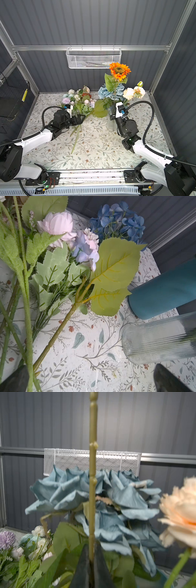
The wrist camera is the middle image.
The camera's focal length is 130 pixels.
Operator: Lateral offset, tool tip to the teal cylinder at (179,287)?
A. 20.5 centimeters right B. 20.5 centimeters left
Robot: A
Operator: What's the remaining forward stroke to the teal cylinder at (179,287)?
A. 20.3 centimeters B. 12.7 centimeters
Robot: A
